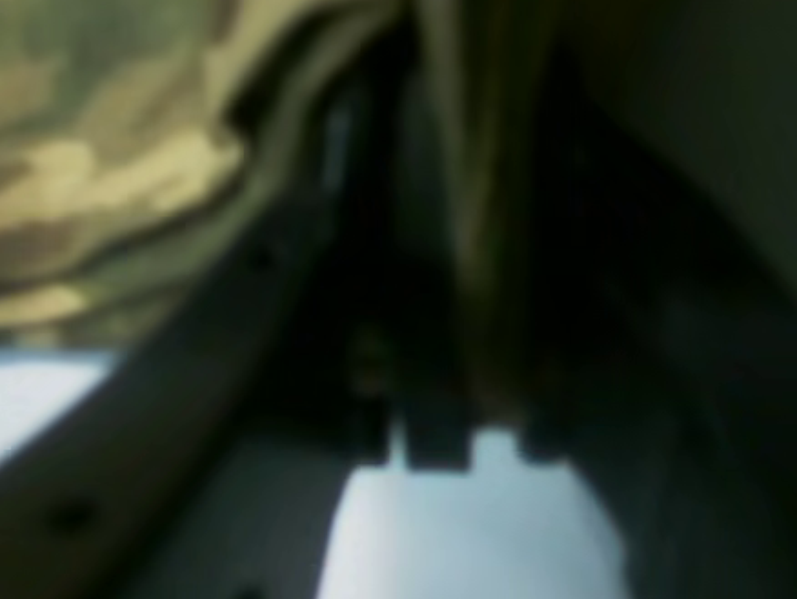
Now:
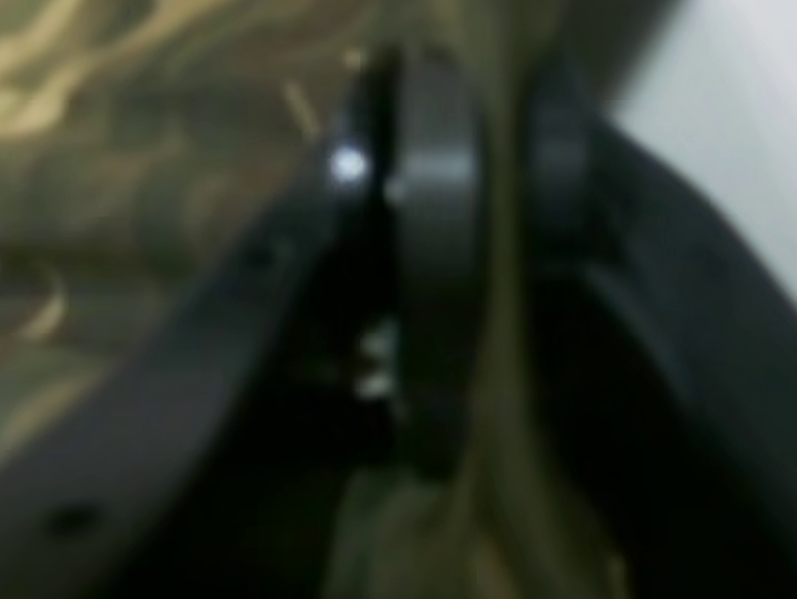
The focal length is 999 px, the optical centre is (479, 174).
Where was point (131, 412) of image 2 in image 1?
on the gripper
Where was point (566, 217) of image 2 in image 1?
on the gripper
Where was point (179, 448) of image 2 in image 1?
on the gripper
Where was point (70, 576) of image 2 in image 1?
on the gripper
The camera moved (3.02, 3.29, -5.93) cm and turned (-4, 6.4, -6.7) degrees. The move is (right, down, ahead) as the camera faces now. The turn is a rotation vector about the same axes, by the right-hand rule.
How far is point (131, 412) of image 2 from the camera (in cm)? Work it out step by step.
Same point in image 1: it moves with the camera, so can't triangulate
Estimated depth: about 6.9 cm
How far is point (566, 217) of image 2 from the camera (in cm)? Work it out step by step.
Same point in image 1: it moves with the camera, so can't triangulate
Estimated depth: about 9.2 cm
